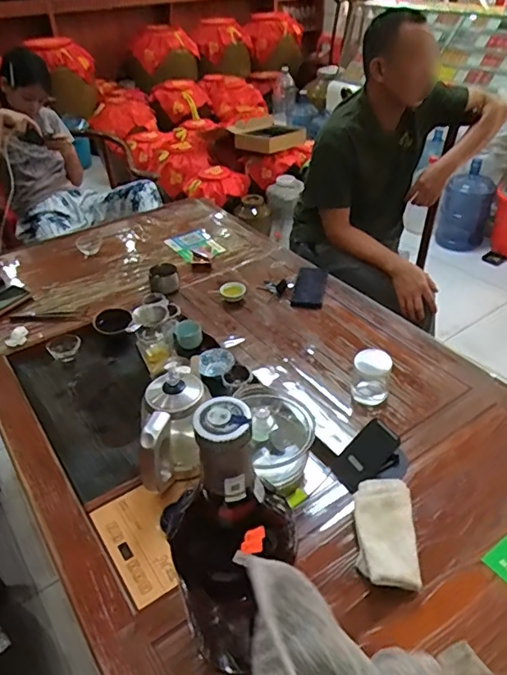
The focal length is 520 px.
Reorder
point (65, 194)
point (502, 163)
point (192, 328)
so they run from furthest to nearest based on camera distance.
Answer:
point (502, 163), point (65, 194), point (192, 328)

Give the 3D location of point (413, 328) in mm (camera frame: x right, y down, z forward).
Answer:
(347, -19, 1114)

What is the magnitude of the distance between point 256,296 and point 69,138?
1.308 meters

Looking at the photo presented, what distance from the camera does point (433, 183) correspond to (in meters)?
1.522

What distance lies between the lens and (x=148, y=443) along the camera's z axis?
77.9 centimetres

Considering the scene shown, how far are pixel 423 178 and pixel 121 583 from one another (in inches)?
52.32

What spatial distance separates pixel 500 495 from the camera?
804mm

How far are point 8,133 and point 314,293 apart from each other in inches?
50.53

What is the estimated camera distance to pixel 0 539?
57.22 inches

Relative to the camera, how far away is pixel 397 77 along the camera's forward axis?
1.349 meters

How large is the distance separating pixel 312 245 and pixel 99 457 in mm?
930

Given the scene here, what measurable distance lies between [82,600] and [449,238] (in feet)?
8.333

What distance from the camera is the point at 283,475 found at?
0.818m

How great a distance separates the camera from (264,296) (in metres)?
1.237

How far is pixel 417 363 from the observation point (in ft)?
3.419

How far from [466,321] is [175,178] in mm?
1655

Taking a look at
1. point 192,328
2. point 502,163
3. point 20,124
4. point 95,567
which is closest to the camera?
point 95,567

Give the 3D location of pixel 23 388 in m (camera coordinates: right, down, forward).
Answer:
(-0.480, 0.107, 1.074)

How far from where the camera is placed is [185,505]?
1.750ft

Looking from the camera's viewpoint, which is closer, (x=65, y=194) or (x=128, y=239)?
(x=128, y=239)

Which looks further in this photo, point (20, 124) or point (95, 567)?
point (20, 124)

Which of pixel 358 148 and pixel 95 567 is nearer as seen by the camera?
pixel 95 567

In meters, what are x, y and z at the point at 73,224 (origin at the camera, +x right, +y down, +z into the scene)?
(-0.674, -0.422, 1.928)
